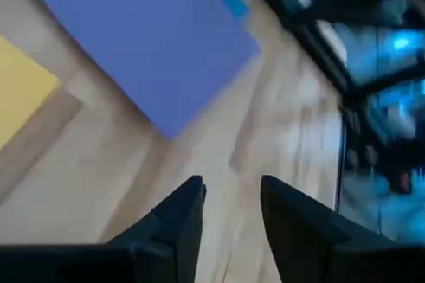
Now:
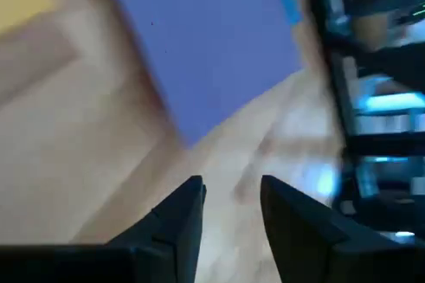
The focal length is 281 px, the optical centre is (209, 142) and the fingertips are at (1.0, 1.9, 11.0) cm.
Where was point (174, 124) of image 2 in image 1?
[158, 129]
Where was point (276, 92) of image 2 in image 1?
[248, 77]
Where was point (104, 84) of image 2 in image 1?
[103, 117]
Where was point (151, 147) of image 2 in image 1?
[148, 149]
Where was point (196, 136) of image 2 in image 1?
[176, 132]
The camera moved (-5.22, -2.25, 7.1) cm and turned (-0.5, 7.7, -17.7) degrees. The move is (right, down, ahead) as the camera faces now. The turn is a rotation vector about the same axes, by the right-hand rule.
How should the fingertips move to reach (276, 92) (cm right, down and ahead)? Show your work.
In image 1: (248, 77)
Lens distortion: small
With the camera's turn undone = (248, 77) rotated by (0.5, -7.7, 17.7) degrees = (229, 84)
Disparity in x = 229 - 276 = -47 px
Pixels from centre = 229 - 209 = 20 px
Depth = (focal length * move right - pixels from centre * move ahead) / disparity = (281 * (-5.22) - 20 * 7.1) / (-47) = (-1466.82 - 142) / (-47) = -1608.82 / (-47) = 34.2 cm
Right of the camera ~ 8.3 cm
Down from the camera ~ -6.2 cm
From the fingertips = (right, down, depth) - fingertips = (8.3, -6.2, 34.2) - (1.0, 1.9, 11.0) = (7.3, -8.1, 23.2) cm
Is that point where the fingertips would close? no
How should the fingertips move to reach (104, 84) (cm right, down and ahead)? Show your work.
In image 1: (103, 117)
Lens distortion: small
With the camera's turn undone = (103, 117) rotated by (0.5, -7.7, 17.7) degrees = (72, 74)
Disparity in x = 72 - 104 = -32 px
Pixels from centre = 72 - 209 = -137 px
Depth = (focal length * move right - pixels from centre * move ahead) / disparity = (281 * (-5.22) - (-137) * 7.1) / (-32) = (-1466.82 - (-972.7)) / (-32) = -494.12 / (-32) = 15.4 cm
Right of the camera = (x - centre x) * depth / focal length = (104 - 209) * 15.4 / 281 = -5.8 cm
Down from the camera = (y - centre y) * depth / focal length = (84 - 142) * 15.4 / 281 = -3.2 cm
From the fingertips = (right, down, depth) - fingertips = (-5.8, -3.2, 15.4) - (1.0, 1.9, 11.0) = (-6.8, -5.1, 4.4) cm
Is that point where the fingertips would close? no
